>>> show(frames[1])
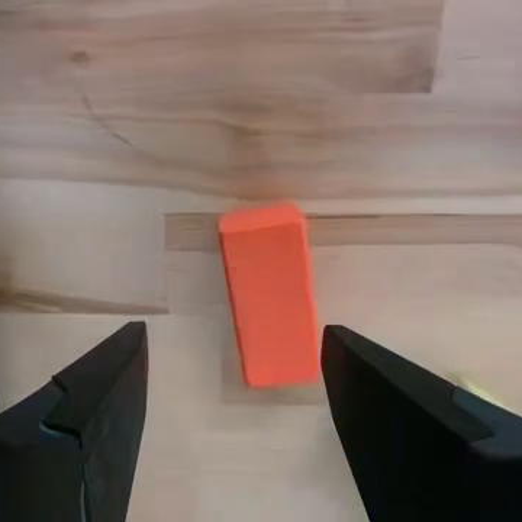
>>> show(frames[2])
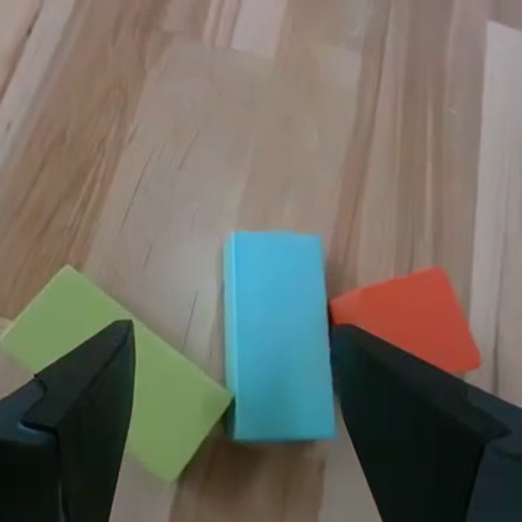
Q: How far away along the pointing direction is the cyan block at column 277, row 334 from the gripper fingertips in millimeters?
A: 26
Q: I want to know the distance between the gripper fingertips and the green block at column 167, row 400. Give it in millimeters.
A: 33
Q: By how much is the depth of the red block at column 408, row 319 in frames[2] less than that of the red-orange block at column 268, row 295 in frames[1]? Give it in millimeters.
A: 40
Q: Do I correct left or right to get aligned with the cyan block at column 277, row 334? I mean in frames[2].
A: right
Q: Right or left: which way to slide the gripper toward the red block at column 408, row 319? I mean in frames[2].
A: right
